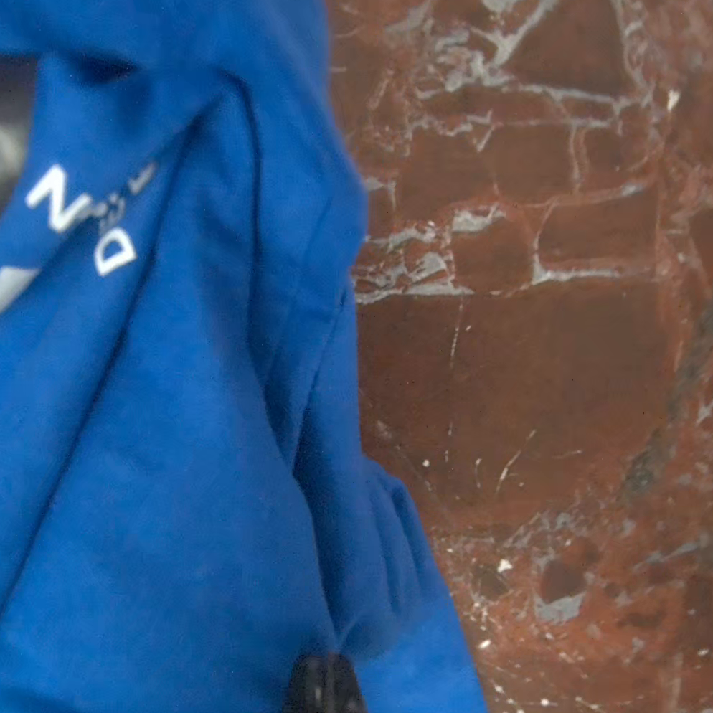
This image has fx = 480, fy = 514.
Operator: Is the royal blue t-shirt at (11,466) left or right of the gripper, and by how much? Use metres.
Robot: 0.054m left.
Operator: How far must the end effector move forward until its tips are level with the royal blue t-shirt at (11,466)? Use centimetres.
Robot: About 1.2cm.
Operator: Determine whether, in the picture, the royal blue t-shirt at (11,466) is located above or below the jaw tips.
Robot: Above.
